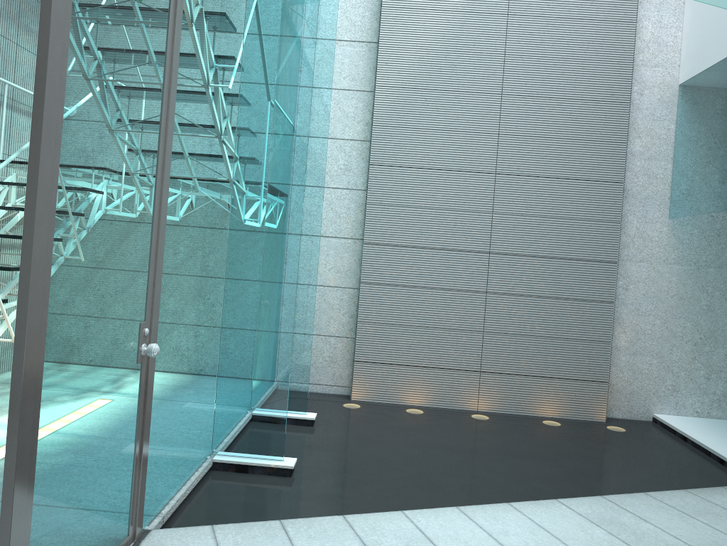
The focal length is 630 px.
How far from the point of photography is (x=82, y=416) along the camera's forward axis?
1801 millimetres

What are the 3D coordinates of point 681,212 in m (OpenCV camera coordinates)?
(2.45, -0.29, 4.84)

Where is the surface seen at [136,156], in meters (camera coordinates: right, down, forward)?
(-0.74, -0.31, 2.04)

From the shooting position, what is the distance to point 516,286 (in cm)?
492

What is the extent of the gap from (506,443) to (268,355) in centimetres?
180

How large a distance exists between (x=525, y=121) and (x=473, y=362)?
6.33ft

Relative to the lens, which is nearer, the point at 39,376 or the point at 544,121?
the point at 39,376

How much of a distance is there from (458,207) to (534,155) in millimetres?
721

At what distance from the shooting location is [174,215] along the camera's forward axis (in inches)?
95.8

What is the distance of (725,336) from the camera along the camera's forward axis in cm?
504

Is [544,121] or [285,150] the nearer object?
[285,150]

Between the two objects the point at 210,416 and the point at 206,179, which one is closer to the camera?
the point at 206,179

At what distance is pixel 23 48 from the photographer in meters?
4.66

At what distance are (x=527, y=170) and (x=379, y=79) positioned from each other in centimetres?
136

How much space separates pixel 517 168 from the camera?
4.92m

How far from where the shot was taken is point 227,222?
3.24 m

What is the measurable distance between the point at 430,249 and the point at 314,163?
49.9 inches

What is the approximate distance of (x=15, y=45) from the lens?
15.0ft

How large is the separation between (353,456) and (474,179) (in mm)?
2373

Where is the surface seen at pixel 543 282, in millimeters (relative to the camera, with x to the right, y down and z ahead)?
(1401, 244, 4900)

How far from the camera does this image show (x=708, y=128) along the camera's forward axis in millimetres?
4535

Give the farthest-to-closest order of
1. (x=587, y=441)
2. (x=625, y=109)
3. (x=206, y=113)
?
(x=625, y=109) > (x=587, y=441) > (x=206, y=113)

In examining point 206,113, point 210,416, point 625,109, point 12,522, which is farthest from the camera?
point 625,109
